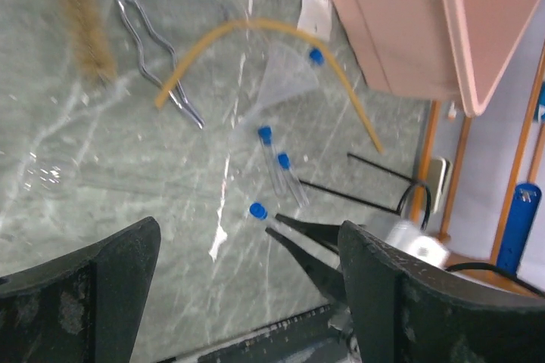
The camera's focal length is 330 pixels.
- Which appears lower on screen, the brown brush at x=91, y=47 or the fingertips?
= the fingertips
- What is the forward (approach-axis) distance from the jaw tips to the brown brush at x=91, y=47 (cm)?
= 14.1
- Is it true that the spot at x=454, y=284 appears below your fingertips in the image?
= yes
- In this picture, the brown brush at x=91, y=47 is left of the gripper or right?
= left
